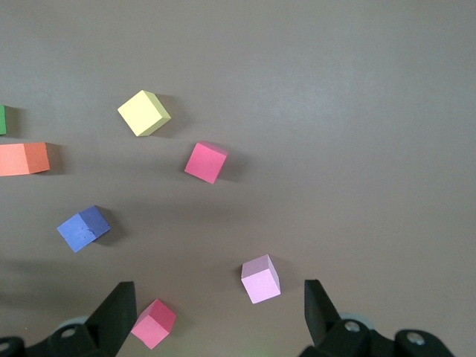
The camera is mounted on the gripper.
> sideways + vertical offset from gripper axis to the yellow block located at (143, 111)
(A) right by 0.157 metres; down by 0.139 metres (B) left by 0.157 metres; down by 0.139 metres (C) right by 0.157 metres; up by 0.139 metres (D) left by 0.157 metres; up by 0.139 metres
D
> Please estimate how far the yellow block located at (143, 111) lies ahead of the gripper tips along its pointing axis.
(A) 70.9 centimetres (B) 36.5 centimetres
B
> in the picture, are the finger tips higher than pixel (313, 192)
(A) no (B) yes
A
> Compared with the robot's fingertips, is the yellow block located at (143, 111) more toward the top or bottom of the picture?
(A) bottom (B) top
B
